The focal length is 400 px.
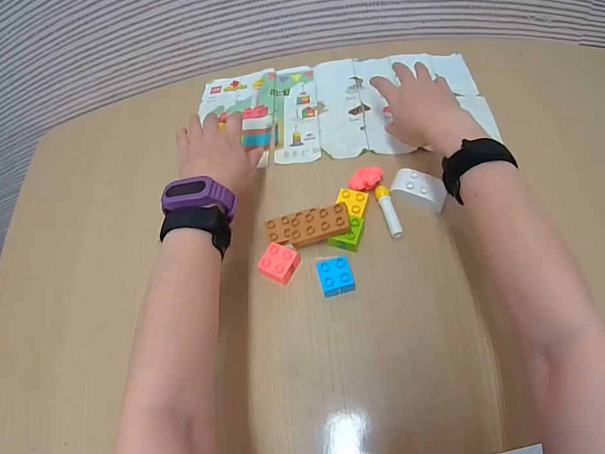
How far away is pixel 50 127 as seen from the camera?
665mm

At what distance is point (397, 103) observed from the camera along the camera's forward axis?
38.9 cm

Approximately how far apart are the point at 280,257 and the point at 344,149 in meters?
0.169

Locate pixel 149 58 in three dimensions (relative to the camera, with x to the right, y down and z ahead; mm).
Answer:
(-248, -289, 589)

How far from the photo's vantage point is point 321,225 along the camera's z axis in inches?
15.90

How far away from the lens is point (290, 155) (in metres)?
0.496

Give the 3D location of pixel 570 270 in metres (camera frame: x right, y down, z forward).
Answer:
(0.178, 0.021, 0.220)

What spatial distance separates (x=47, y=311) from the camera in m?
0.447

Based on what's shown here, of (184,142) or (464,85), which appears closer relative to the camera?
(184,142)

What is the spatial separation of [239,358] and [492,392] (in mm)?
252

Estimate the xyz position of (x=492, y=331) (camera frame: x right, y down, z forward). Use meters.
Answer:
(0.188, 0.097, 0.352)

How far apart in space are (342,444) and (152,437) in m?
0.185

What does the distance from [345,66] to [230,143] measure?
0.260 meters

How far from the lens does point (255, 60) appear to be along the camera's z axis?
24.02 inches

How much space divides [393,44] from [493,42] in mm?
172

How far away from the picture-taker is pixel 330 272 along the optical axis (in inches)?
15.25

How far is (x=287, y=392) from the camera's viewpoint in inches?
13.90

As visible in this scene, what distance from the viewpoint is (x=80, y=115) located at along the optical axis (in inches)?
25.90

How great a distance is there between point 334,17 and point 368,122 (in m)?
0.202
